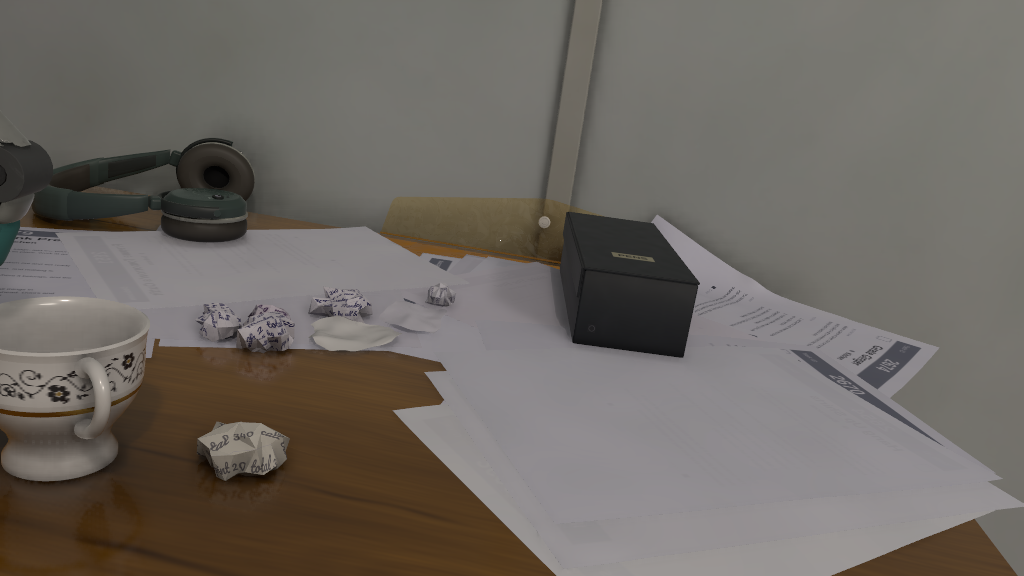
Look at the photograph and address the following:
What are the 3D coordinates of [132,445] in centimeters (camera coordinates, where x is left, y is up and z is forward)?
(18.4, -7.6, 39.4)

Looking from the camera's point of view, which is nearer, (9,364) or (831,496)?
(9,364)

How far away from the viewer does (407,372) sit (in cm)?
52.5

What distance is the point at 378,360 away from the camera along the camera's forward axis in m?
0.54

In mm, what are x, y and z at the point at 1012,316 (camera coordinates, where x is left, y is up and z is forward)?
(-511, -29, 831)

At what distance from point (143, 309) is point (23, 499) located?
24.0 cm

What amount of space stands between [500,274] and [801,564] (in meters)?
0.44

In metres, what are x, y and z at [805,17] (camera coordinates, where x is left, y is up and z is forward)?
(-0.283, 0.261, 0.785)

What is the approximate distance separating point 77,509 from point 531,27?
2.075ft

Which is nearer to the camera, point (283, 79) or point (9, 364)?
point (9, 364)

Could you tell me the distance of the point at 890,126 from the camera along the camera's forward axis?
80.0 centimetres

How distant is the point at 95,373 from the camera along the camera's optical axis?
1.060 ft

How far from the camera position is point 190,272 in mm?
655

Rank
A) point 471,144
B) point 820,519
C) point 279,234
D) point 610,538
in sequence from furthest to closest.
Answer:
point 471,144
point 279,234
point 820,519
point 610,538

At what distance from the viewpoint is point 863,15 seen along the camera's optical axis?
30.60 inches

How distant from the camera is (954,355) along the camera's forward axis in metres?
0.85

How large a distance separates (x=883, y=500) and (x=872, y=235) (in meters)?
0.45

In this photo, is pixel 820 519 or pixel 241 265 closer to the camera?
pixel 820 519

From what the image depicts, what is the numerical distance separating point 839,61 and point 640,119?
19.7cm

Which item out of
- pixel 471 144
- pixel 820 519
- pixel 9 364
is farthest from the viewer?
pixel 471 144

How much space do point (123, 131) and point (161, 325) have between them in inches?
18.42

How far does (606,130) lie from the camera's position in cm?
83.9

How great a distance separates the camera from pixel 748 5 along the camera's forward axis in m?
0.79
